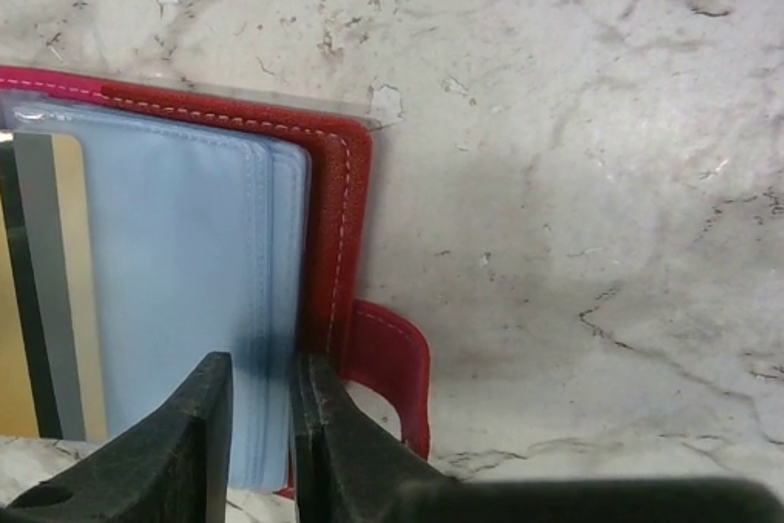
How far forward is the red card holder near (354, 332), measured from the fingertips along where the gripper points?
0.3 in
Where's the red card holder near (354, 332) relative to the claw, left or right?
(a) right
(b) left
(a) right
